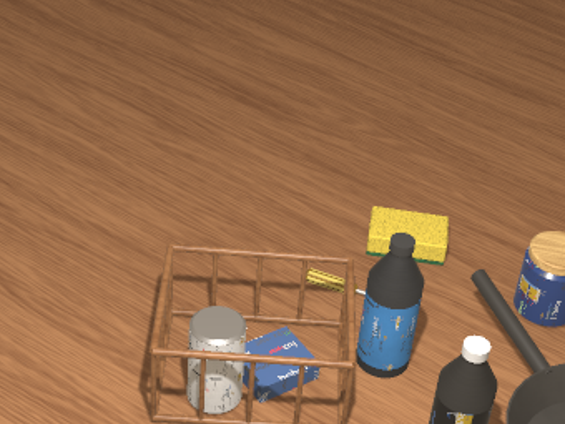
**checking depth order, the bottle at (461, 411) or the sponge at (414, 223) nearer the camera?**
the bottle

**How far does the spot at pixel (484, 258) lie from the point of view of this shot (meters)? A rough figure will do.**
1.7m

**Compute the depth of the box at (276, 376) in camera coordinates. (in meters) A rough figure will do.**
1.4m

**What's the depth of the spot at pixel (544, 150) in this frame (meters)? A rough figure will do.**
1.9m

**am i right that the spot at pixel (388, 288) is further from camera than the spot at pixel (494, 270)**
nope

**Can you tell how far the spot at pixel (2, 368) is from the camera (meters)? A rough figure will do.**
1.5m

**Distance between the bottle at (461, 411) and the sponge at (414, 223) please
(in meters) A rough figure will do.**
0.4m

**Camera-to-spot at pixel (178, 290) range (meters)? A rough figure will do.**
1.6m

